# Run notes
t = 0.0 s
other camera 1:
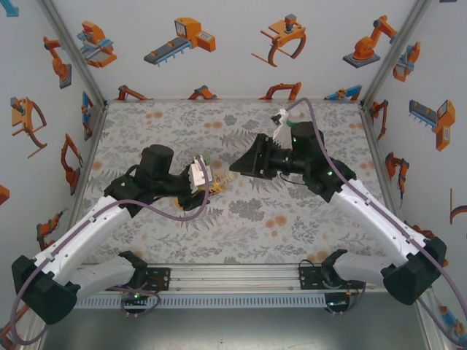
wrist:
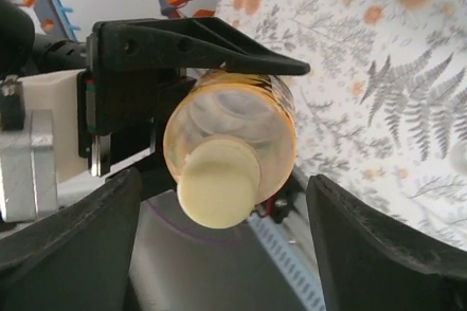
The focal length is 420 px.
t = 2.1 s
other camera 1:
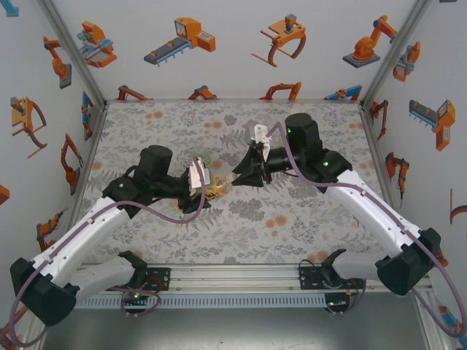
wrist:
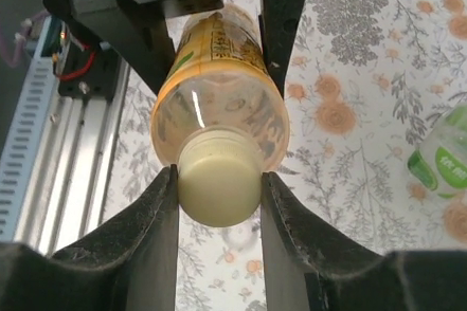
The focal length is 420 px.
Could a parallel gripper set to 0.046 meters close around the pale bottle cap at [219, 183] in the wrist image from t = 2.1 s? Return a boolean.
True
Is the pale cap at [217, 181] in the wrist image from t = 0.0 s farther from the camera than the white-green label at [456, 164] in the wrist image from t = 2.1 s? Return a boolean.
False
